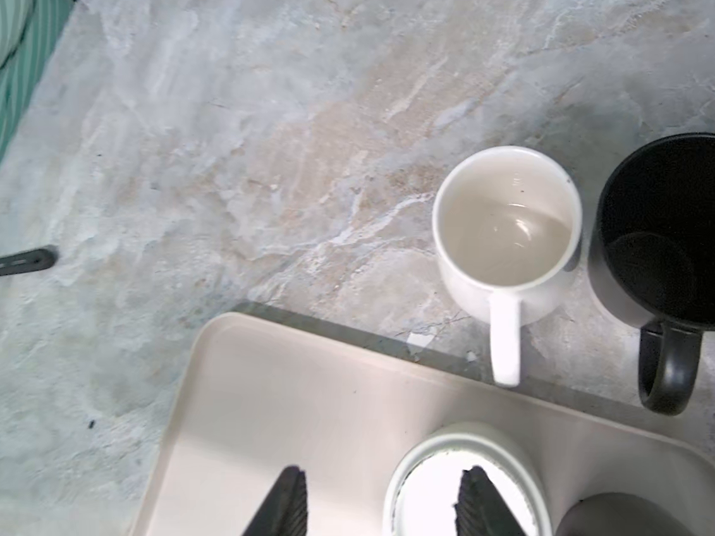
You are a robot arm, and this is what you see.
If the photo were rotated a quarter turn counterclockwise, would the matte black ceramic mug at (710, 240) end up nearer the bottom or top?
Answer: top
To approach the handle at (672, 342) from its side facing away from the gripper, should you come in from the right or left, in the camera's view?
Answer: right
